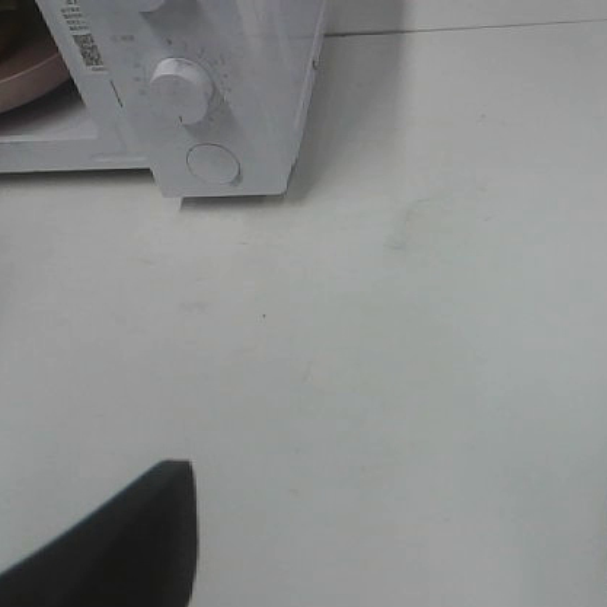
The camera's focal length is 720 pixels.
(1) Is the microwave located at column 252, row 58 to your left, gripper-wise? Return JSON.
Solution: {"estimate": true}
(2) From this vantage point, how far off is the microwave located at column 252, row 58? (in centimeters) No need to be exact. Return JSON.
Solution: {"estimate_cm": 44}
